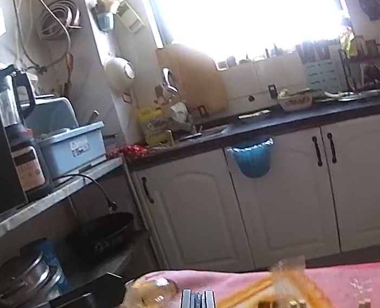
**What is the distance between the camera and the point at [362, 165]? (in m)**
1.255 metres

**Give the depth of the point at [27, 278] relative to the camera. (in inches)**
29.4 inches

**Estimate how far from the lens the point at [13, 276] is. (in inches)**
29.7 inches

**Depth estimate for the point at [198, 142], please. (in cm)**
140.3 centimetres

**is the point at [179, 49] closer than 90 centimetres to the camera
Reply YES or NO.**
NO

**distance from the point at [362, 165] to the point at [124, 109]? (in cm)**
125.0 centimetres

